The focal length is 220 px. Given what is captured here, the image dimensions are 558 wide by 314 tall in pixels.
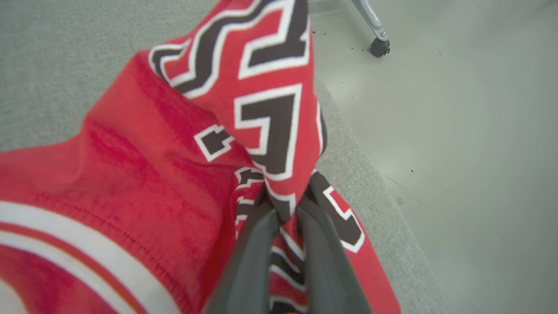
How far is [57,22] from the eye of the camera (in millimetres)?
148

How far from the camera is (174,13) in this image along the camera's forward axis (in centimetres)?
17.8

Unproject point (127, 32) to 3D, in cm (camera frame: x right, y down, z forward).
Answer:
(-11.3, -9.3, 15.8)

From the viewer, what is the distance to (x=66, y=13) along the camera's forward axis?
153 mm

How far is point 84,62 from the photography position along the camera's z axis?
141 millimetres

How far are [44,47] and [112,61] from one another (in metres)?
0.05

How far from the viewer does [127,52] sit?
5.98 inches

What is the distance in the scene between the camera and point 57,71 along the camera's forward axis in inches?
5.28

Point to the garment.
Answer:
(261,87)

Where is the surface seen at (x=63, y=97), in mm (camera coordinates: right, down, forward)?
(-135, -37, 130)

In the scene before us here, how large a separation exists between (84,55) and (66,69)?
0.051ft

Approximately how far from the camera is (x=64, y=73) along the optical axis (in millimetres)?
135

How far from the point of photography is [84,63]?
14.0 cm
